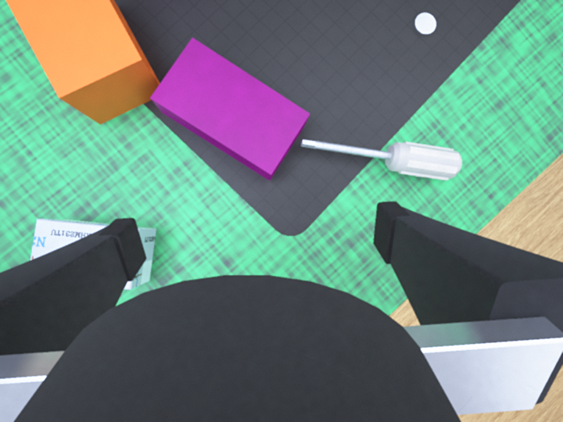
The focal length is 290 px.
For my depth test, please say which of the spot at (245, 104) and the coin at pixel (424, 23) is the farther object.
Answer: the coin at pixel (424, 23)
For my depth test, please say which of the spot at (171, 69) and the spot at (399, 59) is the farther object.
Answer: the spot at (399, 59)
For my depth test, please say which of the spot at (393, 22) and the spot at (189, 101) is the farther object.
Answer: the spot at (393, 22)
Could you estimate how far the block at pixel (230, 109) is from the camera?
Answer: about 20.1cm
what is distance of the screwdriver at pixel (405, 158) to the camera
Answer: about 21.4cm
the camera and the spot at (293, 245) less than 10cm apart? Yes or no?
Answer: no
How far away from the viewer does the spot at (239, 240) sit?
Answer: about 22.4cm
